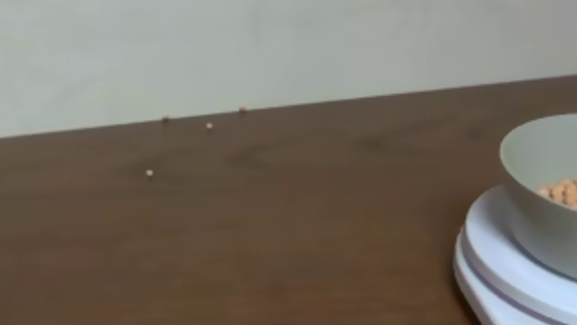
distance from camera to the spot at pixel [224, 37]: 0.581 meters
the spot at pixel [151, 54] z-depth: 0.575 meters
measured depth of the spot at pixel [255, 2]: 0.572 meters
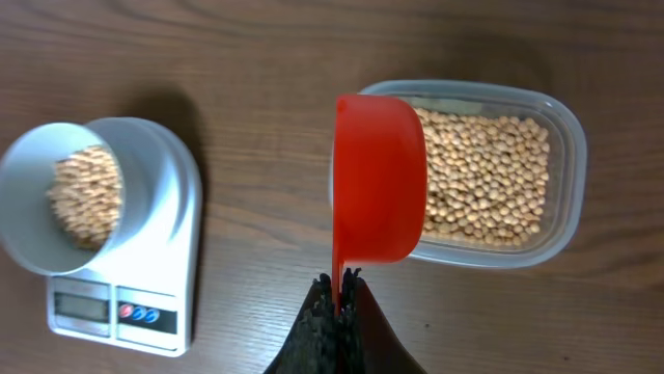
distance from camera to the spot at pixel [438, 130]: 0.252 meters
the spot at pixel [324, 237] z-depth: 0.310 meters
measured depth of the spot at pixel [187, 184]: 0.308 meters
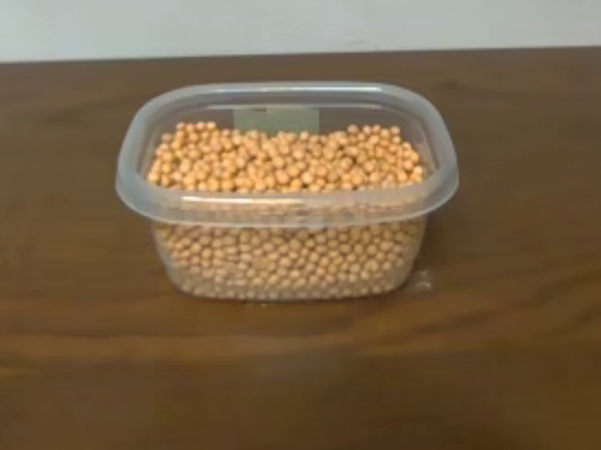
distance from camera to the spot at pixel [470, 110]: 0.518 meters
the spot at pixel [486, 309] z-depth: 0.350 meters
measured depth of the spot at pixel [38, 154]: 0.482 meters
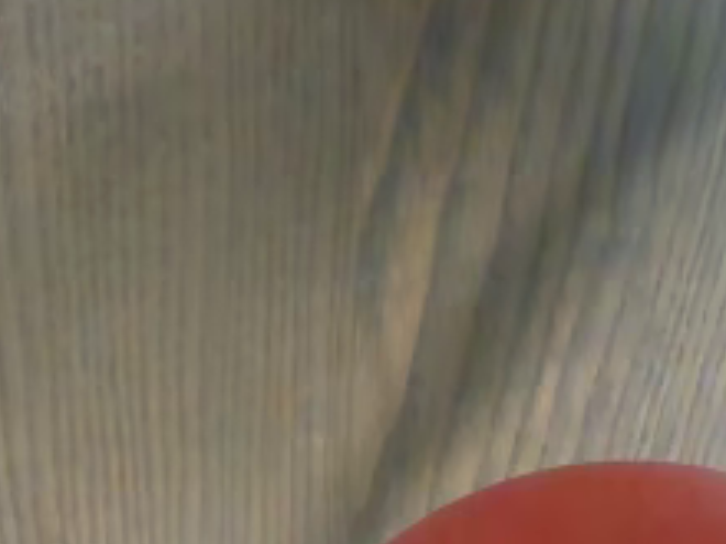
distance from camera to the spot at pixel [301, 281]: 0.240 meters
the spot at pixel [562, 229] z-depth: 0.268 meters
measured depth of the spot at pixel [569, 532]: 0.086 meters
